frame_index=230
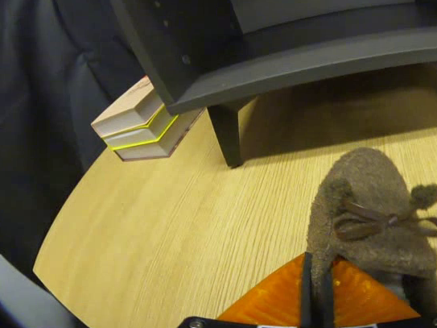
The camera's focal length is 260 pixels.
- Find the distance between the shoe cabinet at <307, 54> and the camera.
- 225 mm
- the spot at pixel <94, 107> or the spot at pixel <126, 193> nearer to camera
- The spot at pixel <126, 193>
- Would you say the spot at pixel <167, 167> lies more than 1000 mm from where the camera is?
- No
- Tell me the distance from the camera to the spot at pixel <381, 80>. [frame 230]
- 339 mm
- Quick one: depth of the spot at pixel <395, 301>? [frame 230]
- 73 mm
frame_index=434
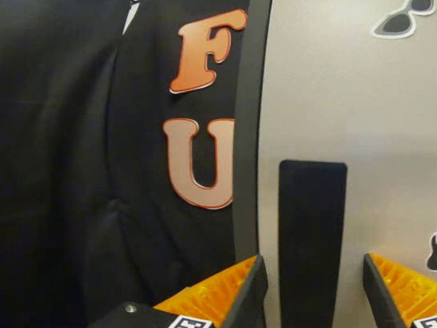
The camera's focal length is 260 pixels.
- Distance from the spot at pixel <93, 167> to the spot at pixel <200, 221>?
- 590 mm
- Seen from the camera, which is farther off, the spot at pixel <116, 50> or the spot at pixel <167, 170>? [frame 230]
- The spot at pixel <116, 50>
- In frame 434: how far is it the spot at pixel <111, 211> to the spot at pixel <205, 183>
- 534 mm
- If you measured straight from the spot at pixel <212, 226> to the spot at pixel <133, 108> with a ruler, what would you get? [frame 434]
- 677 mm
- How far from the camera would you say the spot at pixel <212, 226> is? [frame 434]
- 930 mm
